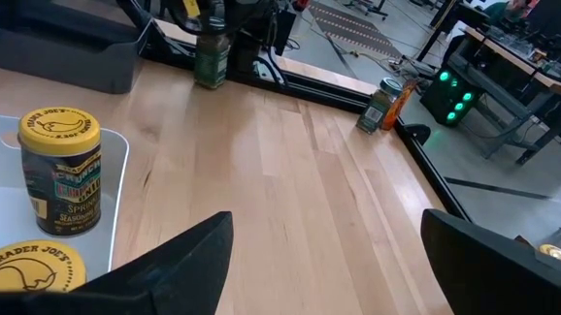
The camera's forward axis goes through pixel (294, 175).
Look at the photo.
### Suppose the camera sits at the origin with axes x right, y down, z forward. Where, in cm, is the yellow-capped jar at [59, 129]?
(-16.9, -3.2, 22.8)

